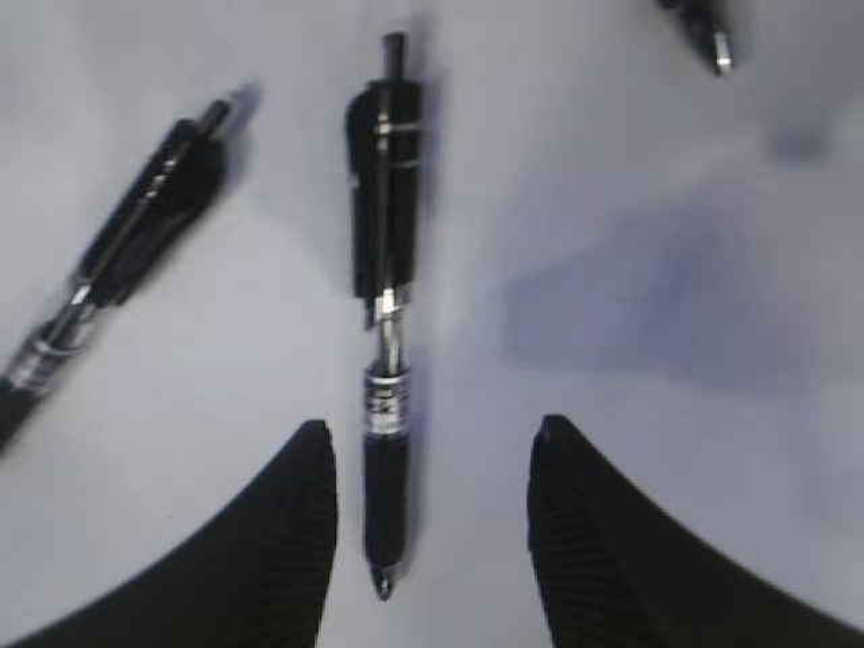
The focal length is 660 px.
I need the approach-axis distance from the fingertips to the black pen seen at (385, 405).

The axial distance from the jaws to the black pen seen at (385, 405) is 35 mm.

